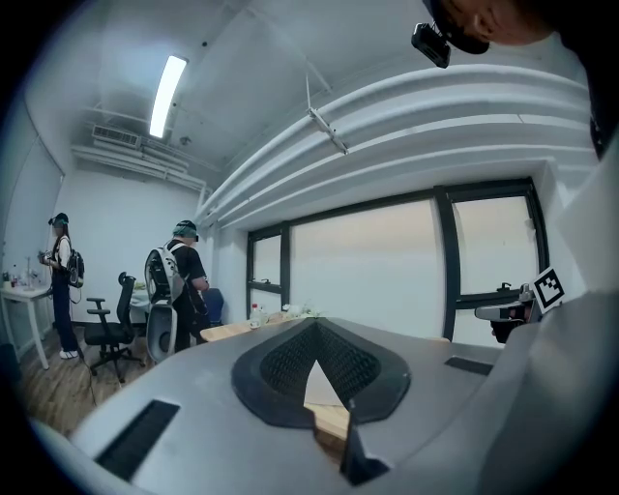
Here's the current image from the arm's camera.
* **the spot at (206, 190) z distance from camera:** 240 centimetres
* **the spot at (223, 249) camera range:** 232 centimetres
* **depth reading for the spot at (244, 278):** 222 centimetres
* **distance from the spot at (363, 136) to the spot at (208, 299):** 266 centimetres
* **more distant: the spot at (363, 136) or the spot at (204, 153):** The spot at (204, 153)
* **farther item, the spot at (208, 299) vs the spot at (299, 206):** The spot at (208, 299)
